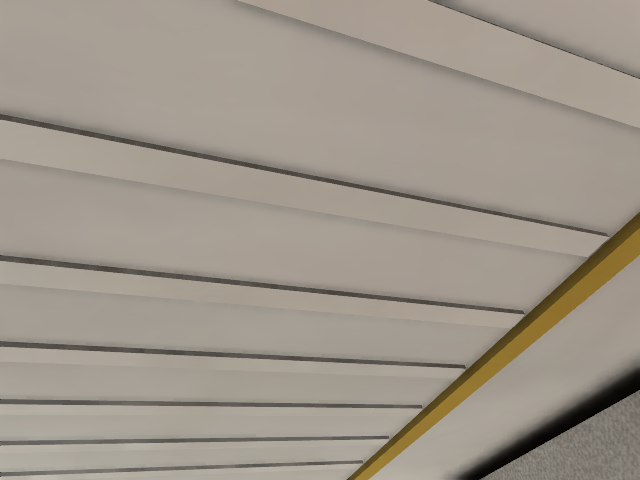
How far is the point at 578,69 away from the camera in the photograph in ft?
0.694

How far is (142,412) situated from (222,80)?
38.6cm

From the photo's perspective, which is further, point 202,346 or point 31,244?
point 202,346

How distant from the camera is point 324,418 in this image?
20.31 inches

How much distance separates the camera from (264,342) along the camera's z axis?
37.0 centimetres

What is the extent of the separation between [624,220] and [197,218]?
330 millimetres

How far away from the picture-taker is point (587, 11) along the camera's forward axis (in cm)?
19.6

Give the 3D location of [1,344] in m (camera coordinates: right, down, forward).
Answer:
(-0.262, 0.086, 0.319)

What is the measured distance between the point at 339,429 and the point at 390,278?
327 millimetres

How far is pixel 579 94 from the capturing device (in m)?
0.222

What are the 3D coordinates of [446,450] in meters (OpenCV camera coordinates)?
(0.222, 0.370, 0.682)

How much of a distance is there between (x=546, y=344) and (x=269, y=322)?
0.324 metres

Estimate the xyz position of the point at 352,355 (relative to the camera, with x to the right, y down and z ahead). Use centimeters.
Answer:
(3.4, 12.2, 40.8)

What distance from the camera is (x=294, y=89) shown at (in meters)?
0.205

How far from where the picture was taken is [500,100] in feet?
0.736

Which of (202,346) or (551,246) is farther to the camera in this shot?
(202,346)

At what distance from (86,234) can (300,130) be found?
0.157m

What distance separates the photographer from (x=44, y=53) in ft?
0.588

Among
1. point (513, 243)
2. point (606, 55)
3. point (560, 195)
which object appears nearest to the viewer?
point (606, 55)

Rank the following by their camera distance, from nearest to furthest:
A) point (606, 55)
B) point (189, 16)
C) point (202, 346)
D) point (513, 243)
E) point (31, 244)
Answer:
point (189, 16) → point (606, 55) → point (31, 244) → point (513, 243) → point (202, 346)

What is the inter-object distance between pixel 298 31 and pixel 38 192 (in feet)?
0.580

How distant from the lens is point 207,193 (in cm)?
24.4

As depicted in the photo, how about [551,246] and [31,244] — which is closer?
[31,244]
